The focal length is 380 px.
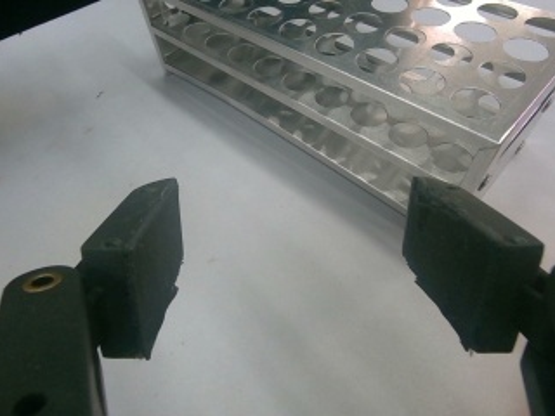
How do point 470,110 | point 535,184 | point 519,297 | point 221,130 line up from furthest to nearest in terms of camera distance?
point 221,130 → point 535,184 → point 470,110 → point 519,297

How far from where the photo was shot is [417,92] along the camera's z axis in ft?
0.515

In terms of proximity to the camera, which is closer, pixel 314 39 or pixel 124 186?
pixel 314 39

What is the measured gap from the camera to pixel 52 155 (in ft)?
0.831

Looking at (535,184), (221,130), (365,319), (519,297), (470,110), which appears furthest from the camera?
(221,130)

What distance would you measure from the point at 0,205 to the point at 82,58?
16.0 centimetres

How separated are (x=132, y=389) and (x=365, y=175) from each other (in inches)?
6.12

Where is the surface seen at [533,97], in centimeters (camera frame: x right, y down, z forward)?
(10.0, -4.3, 14.9)

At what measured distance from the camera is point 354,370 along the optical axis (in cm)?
16.3

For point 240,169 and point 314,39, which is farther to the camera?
point 240,169

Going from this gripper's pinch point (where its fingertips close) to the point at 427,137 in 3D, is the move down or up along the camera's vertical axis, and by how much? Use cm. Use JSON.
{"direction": "up", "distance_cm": 3.8}

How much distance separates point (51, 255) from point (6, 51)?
249mm

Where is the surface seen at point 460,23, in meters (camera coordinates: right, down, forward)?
(0.088, -0.089, 0.183)

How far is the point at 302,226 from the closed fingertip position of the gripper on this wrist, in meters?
0.096

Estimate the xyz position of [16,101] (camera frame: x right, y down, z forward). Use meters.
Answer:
(-0.208, -0.085, 0.292)

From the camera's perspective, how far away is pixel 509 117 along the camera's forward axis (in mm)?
144

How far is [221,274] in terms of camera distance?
0.194 m

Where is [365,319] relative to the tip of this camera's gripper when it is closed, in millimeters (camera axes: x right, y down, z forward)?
(35, 45, 63)

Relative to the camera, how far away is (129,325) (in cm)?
7.3

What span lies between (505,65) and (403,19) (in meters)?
0.054

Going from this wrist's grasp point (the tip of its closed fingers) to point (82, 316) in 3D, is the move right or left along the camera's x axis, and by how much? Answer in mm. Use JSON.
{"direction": "left", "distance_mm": 37}

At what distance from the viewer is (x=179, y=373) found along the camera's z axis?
0.166m

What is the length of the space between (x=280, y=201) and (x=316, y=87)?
6.6cm

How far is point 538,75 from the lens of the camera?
0.516 ft

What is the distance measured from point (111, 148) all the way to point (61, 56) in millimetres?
142

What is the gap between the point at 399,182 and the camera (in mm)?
195

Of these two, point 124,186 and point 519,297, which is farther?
point 124,186
